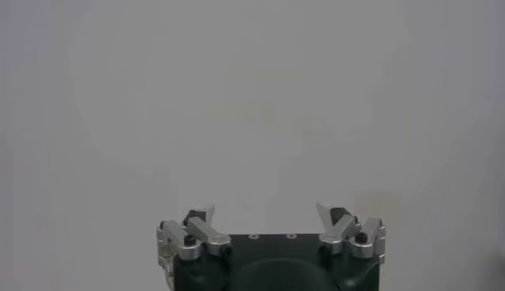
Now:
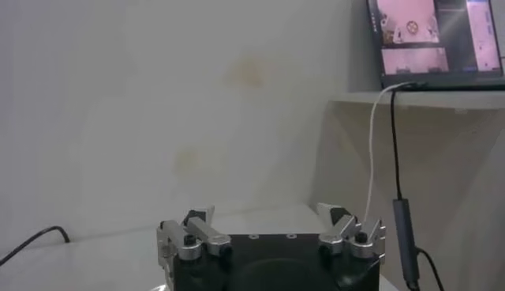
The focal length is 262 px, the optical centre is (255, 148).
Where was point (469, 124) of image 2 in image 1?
out of view
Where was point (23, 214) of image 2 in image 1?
out of view
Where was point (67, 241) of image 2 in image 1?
out of view
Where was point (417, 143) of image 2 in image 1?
out of view
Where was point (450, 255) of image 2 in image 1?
out of view
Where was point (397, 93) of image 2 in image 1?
out of view
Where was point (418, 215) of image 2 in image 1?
out of view
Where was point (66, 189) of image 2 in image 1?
out of view
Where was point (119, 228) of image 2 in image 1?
out of view
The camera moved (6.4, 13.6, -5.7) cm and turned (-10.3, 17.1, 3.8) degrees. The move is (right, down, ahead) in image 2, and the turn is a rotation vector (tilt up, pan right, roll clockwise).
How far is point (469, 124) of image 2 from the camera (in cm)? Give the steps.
Same point in image 1: out of view, so can't triangulate
Depth by eye ≈ 76.1 cm
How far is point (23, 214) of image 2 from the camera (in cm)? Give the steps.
Same point in image 1: out of view, so can't triangulate
Depth by eye ≈ 50.3 cm
